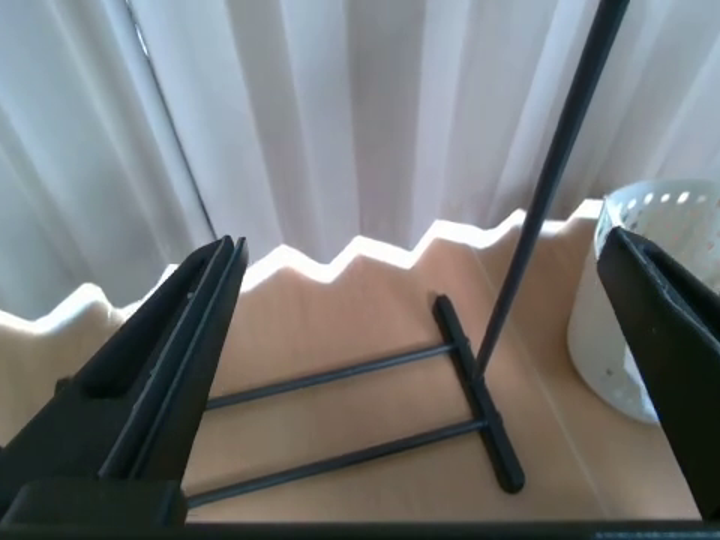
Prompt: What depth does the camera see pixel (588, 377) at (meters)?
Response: It's about 0.932 meters away.

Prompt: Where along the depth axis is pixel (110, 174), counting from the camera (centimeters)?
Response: Roughly 86.9 centimeters from the viewpoint.

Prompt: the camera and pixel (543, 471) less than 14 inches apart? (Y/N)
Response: N

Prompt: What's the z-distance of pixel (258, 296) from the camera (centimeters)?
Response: 112.0 centimeters, roughly.

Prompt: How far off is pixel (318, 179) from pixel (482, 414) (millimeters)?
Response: 548 millimeters or so.

